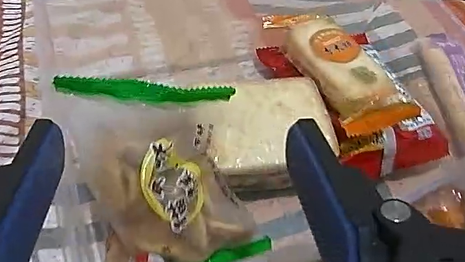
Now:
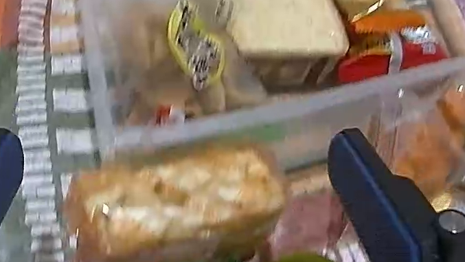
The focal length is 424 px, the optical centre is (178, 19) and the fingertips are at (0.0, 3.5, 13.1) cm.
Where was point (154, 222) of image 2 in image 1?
out of view
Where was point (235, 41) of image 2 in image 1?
[216, 164]
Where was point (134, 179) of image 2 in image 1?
out of view
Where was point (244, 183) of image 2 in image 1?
out of view
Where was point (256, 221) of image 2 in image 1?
out of view
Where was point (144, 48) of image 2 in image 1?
[118, 185]
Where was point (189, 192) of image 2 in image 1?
out of view
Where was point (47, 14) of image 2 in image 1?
[21, 121]
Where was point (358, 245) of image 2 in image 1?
out of view
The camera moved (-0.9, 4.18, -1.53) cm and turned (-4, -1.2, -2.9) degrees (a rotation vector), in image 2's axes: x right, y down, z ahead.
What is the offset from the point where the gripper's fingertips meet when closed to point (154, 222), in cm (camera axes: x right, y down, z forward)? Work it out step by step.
Same point in image 1: out of view, so can't triangulate
Estimated depth ≈ 12.4 cm
Right of the camera ≈ -0.7 cm
Down from the camera ≈ 6.5 cm
From the fingertips = (right, down, depth) − fingertips = (-0.7, 6.5, 12.4) − (0.0, 3.5, 13.1) = (-0.7, 3.0, -0.7) cm
Between the fingers? no
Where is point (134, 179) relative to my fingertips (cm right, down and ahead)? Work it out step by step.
Same point in image 1: out of view, so can't triangulate
Estimated depth ≈ 13.2 cm
Right of the camera ≈ -1.4 cm
Down from the camera ≈ 5.3 cm
From the fingertips = (right, down, depth) − fingertips = (-1.4, 5.3, 13.2) − (0.0, 3.5, 13.1) = (-1.4, 1.8, 0.1) cm
Between the fingers? maybe
